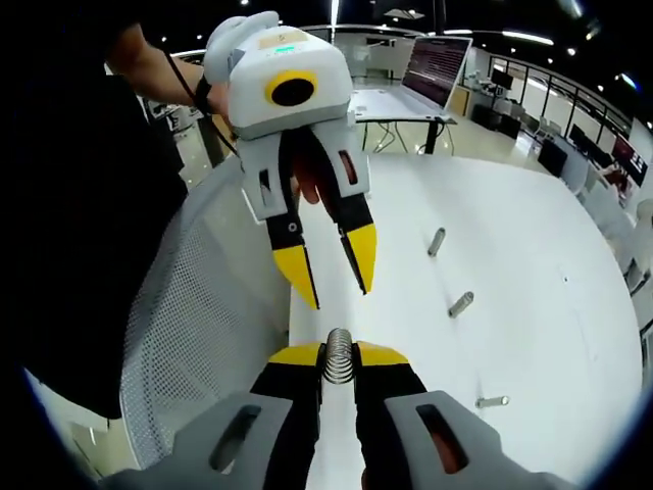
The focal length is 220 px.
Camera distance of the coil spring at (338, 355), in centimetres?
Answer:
Roughly 11.3 centimetres.
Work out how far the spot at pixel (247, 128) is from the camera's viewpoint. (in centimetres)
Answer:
10.8 centimetres or so.
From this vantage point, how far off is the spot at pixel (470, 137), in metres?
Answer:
I'd say 2.689 metres.
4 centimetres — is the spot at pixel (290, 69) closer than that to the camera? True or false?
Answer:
False
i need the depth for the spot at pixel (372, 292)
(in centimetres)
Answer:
Depth: 30.3 centimetres.
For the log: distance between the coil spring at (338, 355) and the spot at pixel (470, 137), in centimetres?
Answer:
I get 391.0 centimetres.
